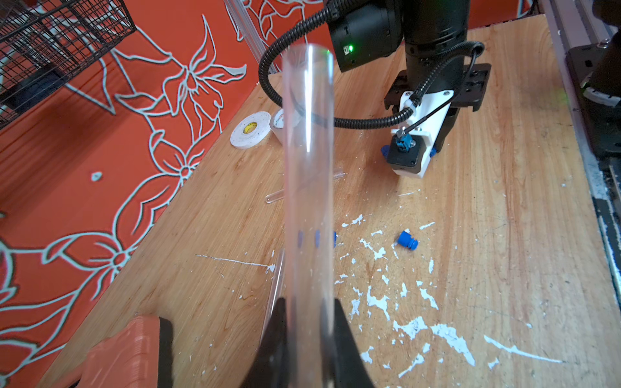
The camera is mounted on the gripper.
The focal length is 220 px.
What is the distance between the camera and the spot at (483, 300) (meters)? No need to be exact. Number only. 0.21
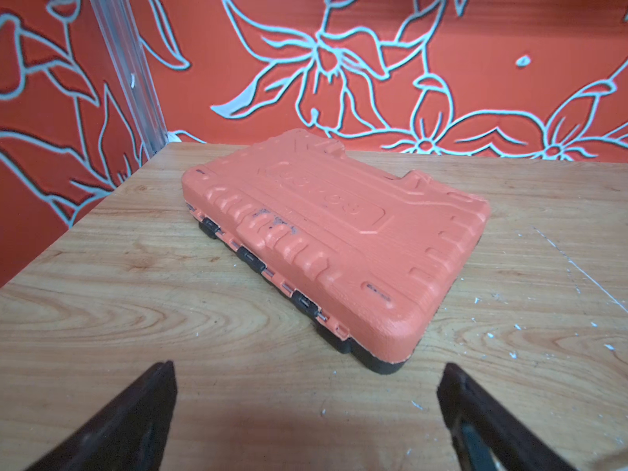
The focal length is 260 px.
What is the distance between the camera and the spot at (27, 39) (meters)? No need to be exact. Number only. 0.28
